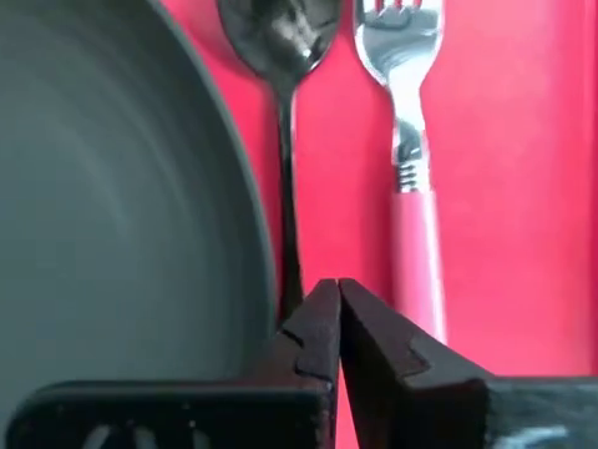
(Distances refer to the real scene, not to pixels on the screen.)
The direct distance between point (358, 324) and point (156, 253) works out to 0.10 metres.
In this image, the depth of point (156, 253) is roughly 0.15 metres.
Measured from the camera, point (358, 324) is 0.08 metres away.
